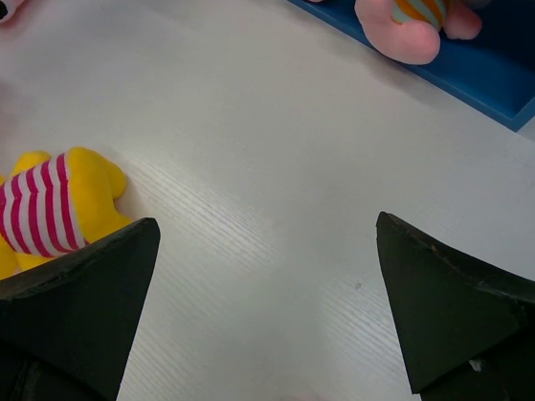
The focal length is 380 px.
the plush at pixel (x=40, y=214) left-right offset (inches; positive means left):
6.8
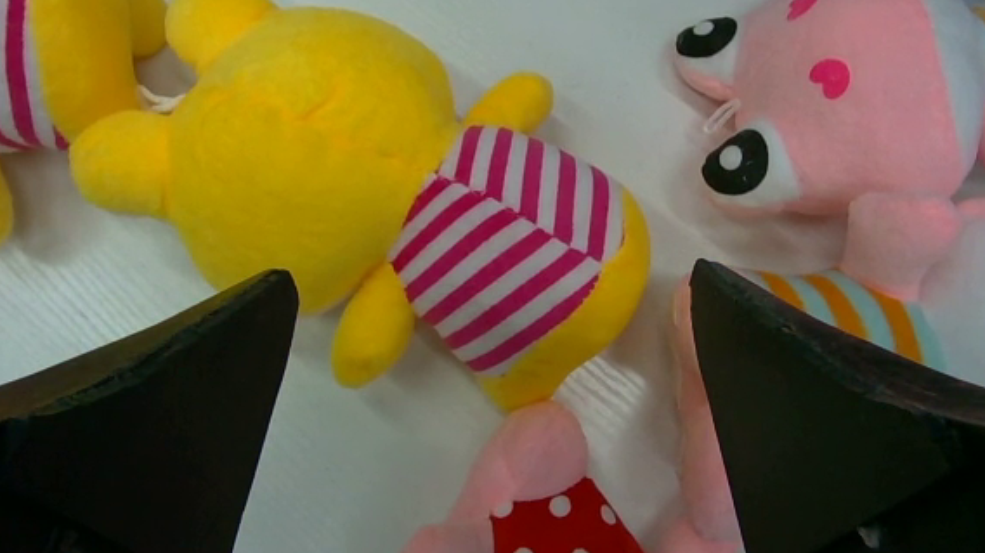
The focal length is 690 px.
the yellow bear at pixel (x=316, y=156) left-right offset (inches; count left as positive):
2.3
